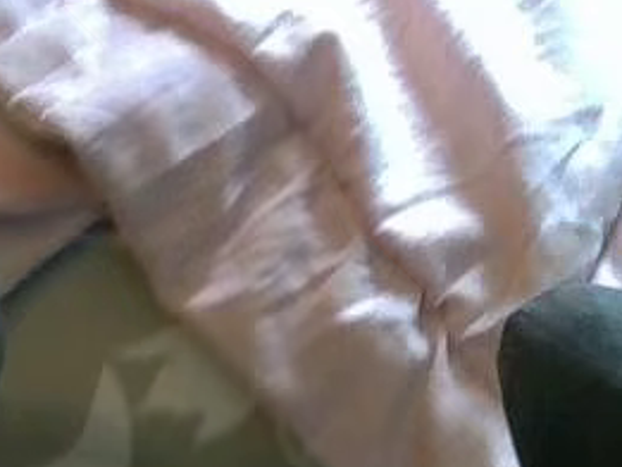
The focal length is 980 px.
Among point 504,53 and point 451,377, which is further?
point 504,53

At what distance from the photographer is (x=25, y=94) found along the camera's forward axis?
24.1 cm

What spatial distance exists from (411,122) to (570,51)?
0.178 ft

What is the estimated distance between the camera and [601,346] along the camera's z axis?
8.8cm

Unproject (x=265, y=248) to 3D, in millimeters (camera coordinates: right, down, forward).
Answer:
(-13, 4, 248)

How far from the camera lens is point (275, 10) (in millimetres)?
268

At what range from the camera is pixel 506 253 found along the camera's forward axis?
246 millimetres

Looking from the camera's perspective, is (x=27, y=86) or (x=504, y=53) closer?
(x=27, y=86)

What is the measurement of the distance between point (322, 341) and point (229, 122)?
61 mm

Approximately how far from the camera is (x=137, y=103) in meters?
0.244

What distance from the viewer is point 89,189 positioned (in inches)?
9.61

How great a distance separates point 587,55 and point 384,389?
11.2 centimetres

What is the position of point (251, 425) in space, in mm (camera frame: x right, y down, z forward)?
(-17, 51, 255)

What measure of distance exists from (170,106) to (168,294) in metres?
0.049

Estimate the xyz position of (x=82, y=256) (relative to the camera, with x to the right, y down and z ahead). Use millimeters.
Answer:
(-63, 6, 255)

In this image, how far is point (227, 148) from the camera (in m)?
0.249

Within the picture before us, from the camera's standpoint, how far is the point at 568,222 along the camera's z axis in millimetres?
249

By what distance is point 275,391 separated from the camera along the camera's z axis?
24.5 centimetres

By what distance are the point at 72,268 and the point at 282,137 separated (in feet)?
0.219

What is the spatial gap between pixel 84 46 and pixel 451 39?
4.06 inches
